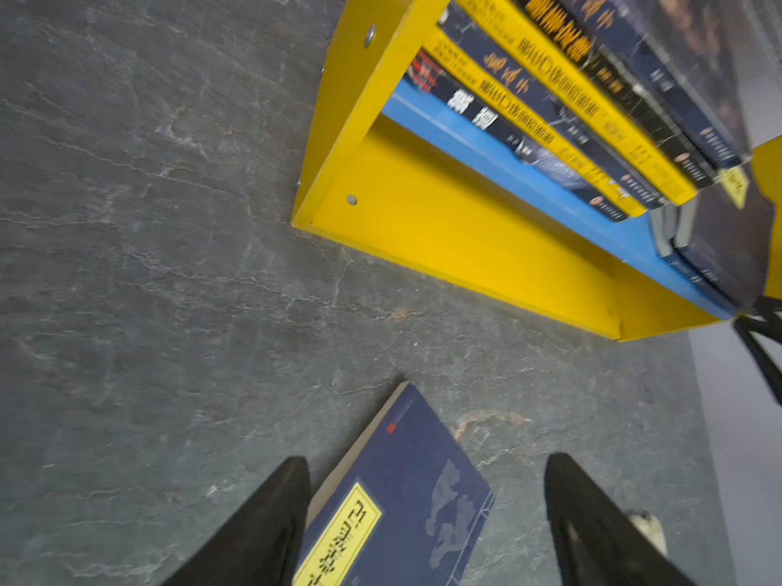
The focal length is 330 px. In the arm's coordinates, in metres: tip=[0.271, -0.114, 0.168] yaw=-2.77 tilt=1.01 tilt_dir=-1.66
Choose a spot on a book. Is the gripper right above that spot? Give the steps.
Book: pixel (401, 505)
Where the gripper would land: (276, 457)
Gap right in the image: about 0.085 m
Gap up in the image: about -0.031 m
Image right, in the arm's axes = (cos(yaw), sin(yaw)) = (cos(-2.77), sin(-2.77)) = (-0.932, -0.363)
Image up, in the arm's axes = (-sin(yaw), cos(yaw)) = (0.363, -0.932)
Move = gap right * image right + gap up * image up = 0.085 * (-0.932, -0.363) + (-0.031) * (0.363, -0.932) = (-0.090, -0.002) m
Goal = tip + move = (0.271, -0.114) + (-0.090, -0.002) = (0.181, -0.116) m
Distance to move = sqrt((-0.090)^2 + (-0.002)^2) = 0.090 m
Lined up (within 0.02 m)? 0.090 >= 0.02, so no
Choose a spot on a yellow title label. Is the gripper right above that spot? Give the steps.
Yellow title label: pixel (439, 47)
Where the gripper would land: (276, 457)
Gap right in the image: about 0.007 m
Gap up in the image: about 0.169 m
Image right, in the arm's axes = (cos(yaw), sin(yaw)) = (cos(-2.77), sin(-2.77)) = (-0.932, -0.363)
Image up, in the arm's axes = (-sin(yaw), cos(yaw)) = (0.363, -0.932)
Move = gap right * image right + gap up * image up = 0.007 * (-0.932, -0.363) + 0.169 * (0.363, -0.932) = (0.055, -0.160) m
Goal = tip + move = (0.271, -0.114) + (0.055, -0.160) = (0.326, -0.274) m
Distance to move = sqrt(0.055^2 + (-0.160)^2) = 0.169 m
Lined up (within 0.02 m)? 0.169 >= 0.02, so no
